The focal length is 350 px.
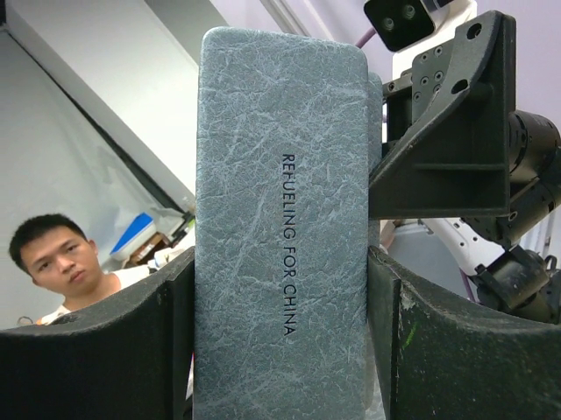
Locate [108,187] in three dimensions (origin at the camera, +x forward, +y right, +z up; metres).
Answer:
(3.682, -1.918, 0.291)

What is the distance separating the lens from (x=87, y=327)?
0.062 m

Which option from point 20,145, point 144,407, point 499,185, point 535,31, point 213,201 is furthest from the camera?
point 20,145

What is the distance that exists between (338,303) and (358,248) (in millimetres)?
22

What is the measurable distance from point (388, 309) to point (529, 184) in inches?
9.89

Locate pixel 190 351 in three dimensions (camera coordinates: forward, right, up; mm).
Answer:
(120, -34, -48)

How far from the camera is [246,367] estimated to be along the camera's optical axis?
125 millimetres

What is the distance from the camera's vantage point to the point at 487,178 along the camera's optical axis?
6.71 inches

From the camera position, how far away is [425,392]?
0.079 m

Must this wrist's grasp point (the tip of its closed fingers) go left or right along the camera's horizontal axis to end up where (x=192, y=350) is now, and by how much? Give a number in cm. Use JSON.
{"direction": "left", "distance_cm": 3.2}

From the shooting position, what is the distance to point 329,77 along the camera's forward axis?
0.135 metres

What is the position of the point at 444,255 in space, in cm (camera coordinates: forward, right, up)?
(76.2, 35.3, -9.0)

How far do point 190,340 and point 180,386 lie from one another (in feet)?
0.052

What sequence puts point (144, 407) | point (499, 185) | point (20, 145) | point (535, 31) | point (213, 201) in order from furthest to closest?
point (20, 145) → point (535, 31) → point (499, 185) → point (213, 201) → point (144, 407)

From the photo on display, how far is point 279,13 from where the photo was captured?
0.767 metres

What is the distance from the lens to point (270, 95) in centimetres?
13.0

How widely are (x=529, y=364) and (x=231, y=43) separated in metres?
0.128

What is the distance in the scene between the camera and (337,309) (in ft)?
0.431

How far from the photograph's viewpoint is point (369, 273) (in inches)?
5.09

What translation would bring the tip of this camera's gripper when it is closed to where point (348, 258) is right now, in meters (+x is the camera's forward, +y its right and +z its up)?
(-0.017, 0.025, -0.001)

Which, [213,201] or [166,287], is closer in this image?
[166,287]

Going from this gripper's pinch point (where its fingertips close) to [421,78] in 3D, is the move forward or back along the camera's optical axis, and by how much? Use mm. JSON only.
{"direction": "forward", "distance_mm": 63}

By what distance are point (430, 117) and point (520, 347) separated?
136mm

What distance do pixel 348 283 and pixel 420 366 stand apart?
0.170 ft

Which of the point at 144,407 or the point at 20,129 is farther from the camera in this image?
the point at 20,129

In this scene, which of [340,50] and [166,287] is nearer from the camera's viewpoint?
[166,287]

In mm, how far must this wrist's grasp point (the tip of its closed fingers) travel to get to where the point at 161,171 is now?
3784
